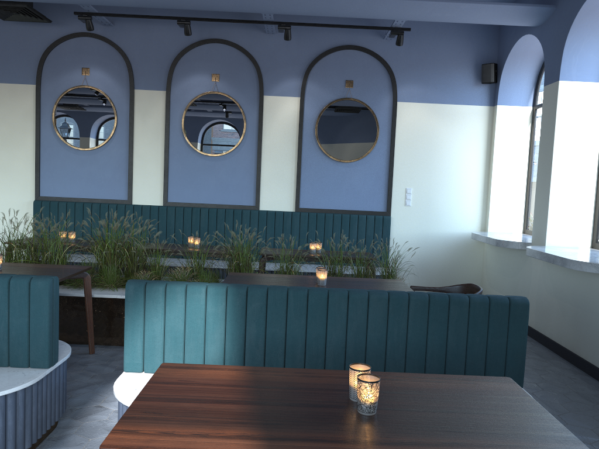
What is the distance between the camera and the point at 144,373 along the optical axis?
2.82 metres

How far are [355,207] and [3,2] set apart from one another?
490 centimetres

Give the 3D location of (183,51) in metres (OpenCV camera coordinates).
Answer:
(-1.52, -2.29, 6.84)

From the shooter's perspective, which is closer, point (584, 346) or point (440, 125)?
point (584, 346)

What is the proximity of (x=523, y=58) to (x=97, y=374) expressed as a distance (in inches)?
238

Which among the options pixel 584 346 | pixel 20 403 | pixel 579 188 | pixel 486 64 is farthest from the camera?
pixel 486 64

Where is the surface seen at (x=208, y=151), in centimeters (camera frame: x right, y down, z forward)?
(-122, -98, 695)

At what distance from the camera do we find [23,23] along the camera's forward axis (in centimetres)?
682

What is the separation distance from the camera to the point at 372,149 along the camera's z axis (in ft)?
22.8

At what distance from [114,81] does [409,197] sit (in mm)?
4237

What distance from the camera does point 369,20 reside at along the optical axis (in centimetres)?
685

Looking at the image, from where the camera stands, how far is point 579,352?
464cm

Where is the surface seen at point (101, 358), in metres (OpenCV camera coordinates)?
(-1.65, 1.11, 4.33)

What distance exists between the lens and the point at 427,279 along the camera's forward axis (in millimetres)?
7116

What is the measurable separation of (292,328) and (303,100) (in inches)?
183

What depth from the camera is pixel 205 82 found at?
6.89 meters

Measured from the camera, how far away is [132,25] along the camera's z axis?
683 cm

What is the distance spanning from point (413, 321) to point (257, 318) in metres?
0.85

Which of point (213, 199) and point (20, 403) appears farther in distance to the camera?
point (213, 199)

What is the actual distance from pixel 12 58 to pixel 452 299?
262 inches

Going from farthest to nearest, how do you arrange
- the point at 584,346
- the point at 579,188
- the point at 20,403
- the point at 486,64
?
the point at 486,64 → the point at 579,188 → the point at 584,346 → the point at 20,403

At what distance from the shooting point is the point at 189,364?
2137 millimetres

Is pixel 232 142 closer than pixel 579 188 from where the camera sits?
No
